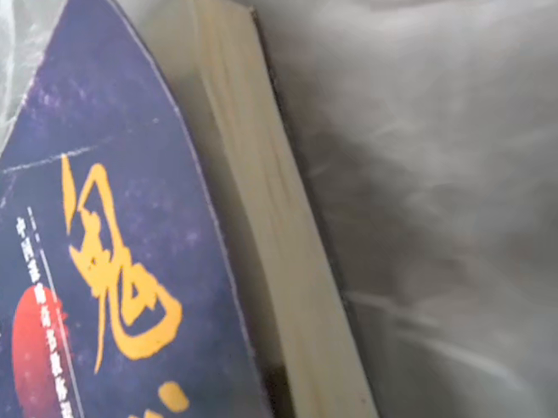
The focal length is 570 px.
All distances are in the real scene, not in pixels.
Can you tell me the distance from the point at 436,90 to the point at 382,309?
3.3 cm

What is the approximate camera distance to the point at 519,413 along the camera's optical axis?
0.082m

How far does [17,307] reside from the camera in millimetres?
133

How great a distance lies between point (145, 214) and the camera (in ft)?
0.302

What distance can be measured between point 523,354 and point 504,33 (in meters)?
0.042

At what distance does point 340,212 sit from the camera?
0.098 meters

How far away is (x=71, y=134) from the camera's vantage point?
0.367 ft

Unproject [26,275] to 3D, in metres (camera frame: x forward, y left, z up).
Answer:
(0.129, 0.058, -0.014)

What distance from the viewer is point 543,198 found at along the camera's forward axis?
0.264 ft

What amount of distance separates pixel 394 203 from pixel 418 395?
0.028 m

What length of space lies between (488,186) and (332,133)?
27mm

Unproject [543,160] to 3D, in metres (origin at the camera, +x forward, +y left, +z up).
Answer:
(0.080, -0.036, 0.006)

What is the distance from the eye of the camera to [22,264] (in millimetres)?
131

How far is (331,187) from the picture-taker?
0.099 meters

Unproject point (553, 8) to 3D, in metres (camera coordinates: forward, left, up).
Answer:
(0.079, -0.036, 0.025)

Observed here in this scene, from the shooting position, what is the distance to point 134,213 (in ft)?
0.311
